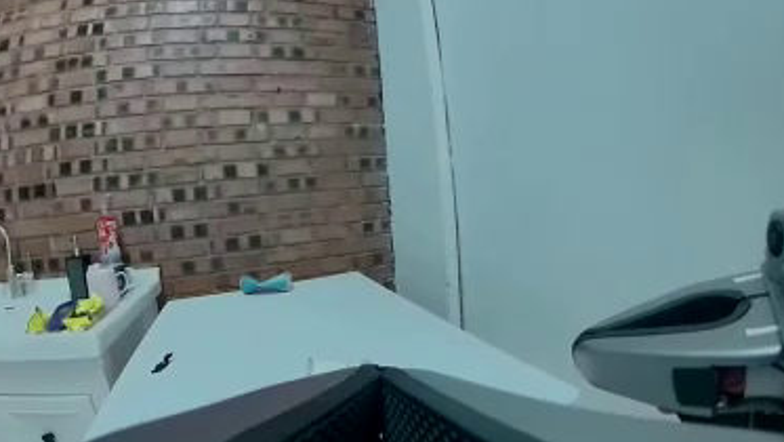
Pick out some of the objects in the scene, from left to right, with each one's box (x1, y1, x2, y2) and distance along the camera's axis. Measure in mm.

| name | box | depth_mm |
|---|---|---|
| white mug | [88, 265, 132, 309] | 705 |
| red bottle | [97, 213, 122, 265] | 787 |

